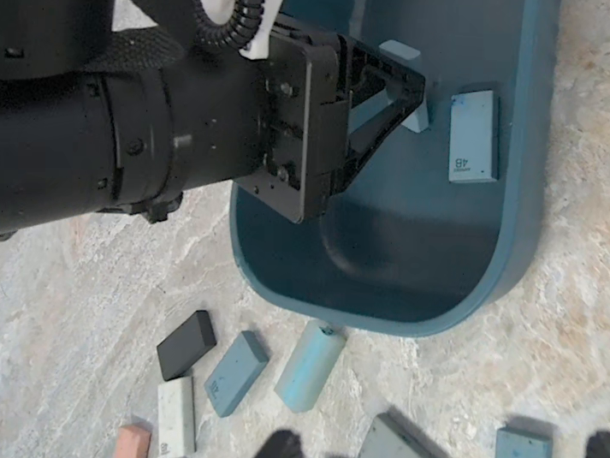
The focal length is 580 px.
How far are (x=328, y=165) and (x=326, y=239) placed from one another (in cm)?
12.6

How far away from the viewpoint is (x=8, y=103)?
0.602ft

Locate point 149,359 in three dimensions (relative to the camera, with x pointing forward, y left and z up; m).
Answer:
(0.466, 0.102, -0.082)

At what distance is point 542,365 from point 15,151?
22.4 centimetres

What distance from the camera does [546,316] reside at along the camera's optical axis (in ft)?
0.879

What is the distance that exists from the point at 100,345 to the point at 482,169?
34.3 cm

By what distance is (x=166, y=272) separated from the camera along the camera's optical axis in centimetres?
46.6

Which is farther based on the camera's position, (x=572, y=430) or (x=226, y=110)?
(x=572, y=430)

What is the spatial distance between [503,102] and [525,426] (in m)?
0.150

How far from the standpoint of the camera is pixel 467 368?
0.295 meters

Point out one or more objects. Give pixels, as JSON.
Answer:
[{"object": "storage box", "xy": [518, 22]}]

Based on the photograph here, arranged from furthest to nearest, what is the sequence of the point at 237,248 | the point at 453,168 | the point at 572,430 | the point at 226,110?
the point at 237,248, the point at 453,168, the point at 572,430, the point at 226,110

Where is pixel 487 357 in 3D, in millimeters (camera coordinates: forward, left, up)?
(288, -92, -60)

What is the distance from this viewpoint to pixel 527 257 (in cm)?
25.4

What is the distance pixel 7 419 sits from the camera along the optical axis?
0.582 metres

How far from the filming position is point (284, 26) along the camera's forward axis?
224mm

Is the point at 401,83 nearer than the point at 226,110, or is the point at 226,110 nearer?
the point at 226,110

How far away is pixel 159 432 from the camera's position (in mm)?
433
